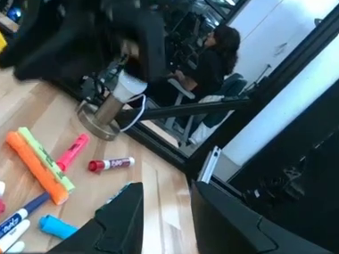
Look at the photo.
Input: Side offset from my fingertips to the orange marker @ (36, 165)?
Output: 15.2 centimetres to the left
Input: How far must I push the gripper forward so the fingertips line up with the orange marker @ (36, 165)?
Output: around 24.9 centimetres
